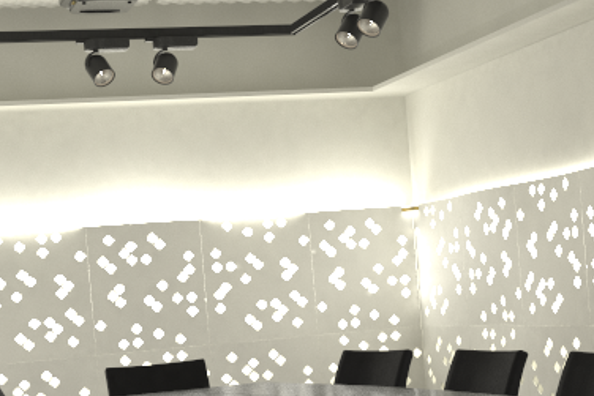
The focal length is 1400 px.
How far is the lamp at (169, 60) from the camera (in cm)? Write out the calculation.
Opposite edges: (167, 36), (167, 85)
True size ≈ 19.9 cm
Size in the image = 85 - 36 = 49 px
Depth = focal length * true size / size in the image = 1400 * 19.9 / 49 = 568.6 cm
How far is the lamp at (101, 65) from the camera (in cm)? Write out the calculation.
Opposite edges: (106, 37), (106, 86)
True size ≈ 19.5 cm
Size in the image = 86 - 37 = 49 px
Depth = focal length * true size / size in the image = 1400 * 19.5 / 49 = 557.1 cm
